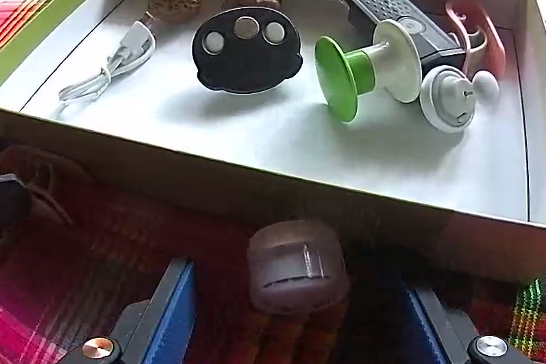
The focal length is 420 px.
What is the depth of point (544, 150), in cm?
13.1
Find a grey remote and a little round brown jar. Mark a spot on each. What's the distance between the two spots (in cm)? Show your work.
Grey remote: pixel (379, 2), depth ≈ 17.9 cm
Little round brown jar: pixel (298, 265), depth ≈ 10.4 cm
Gap in the image plane ≈ 10.5 cm
Depth gap = 17.9 − 10.4 = 7.5 cm
Distance = √(gap in the image plane² + depth gap²) = √(10.5² + 7.5²) = 12.9 cm
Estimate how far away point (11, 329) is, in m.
0.12
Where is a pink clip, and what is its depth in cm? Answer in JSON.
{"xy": [481, 35], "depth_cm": 17.5}
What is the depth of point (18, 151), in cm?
15.1
